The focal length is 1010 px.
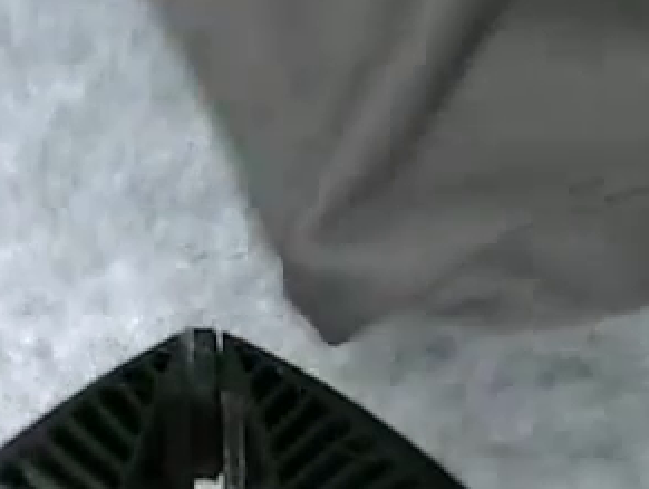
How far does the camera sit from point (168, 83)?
16.9 cm

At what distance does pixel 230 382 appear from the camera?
0.399 ft

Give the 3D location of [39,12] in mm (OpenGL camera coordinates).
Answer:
(-47, 38, -163)

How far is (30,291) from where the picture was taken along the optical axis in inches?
7.13

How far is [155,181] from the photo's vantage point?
0.175 m

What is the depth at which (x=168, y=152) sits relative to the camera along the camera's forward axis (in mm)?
173

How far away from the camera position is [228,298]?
7.23 inches

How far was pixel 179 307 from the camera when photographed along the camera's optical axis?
0.184 m

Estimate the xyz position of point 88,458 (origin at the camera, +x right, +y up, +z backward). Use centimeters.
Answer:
(-2.5, -2.2, -10.6)

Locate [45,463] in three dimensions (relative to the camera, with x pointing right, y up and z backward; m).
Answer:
(-0.029, -0.022, -0.104)

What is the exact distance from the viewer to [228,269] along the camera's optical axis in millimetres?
182

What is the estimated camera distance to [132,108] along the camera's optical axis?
6.71 inches
